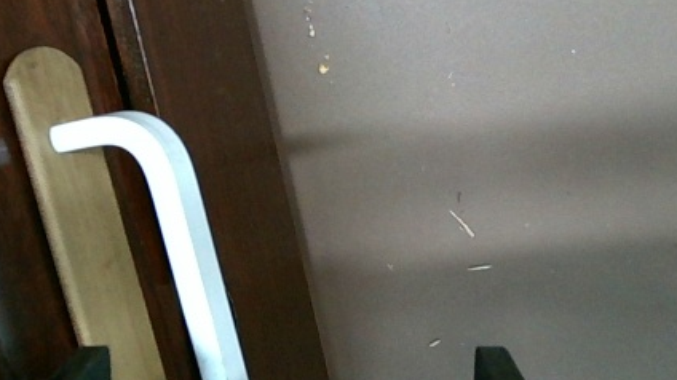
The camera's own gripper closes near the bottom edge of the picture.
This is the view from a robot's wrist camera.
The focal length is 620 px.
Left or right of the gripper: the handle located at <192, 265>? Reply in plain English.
To grasp the handle located at <192, 265>, the jaws have to slide left.
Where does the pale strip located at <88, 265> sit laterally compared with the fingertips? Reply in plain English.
Centering the tool tip on the pale strip located at <88, 265> calls for a sideways translation of 5.3 centimeters left.
